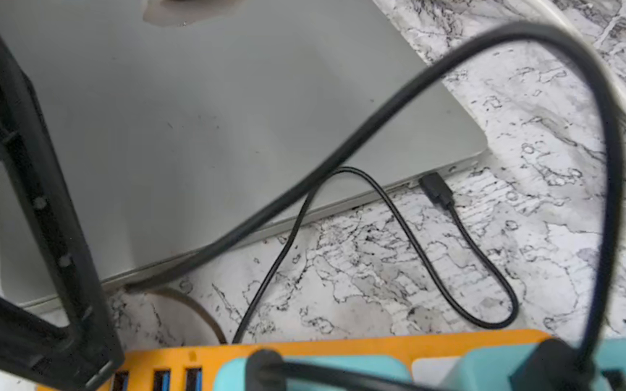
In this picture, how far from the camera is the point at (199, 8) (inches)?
roughly 5.4 inches

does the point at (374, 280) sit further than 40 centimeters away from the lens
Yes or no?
no

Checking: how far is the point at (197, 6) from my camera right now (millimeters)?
roughly 137 millimeters

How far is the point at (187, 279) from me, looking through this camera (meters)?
roughly 0.193 meters

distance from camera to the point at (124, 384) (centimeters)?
roughly 13.7 centimeters

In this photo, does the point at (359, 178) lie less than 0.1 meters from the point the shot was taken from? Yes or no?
no

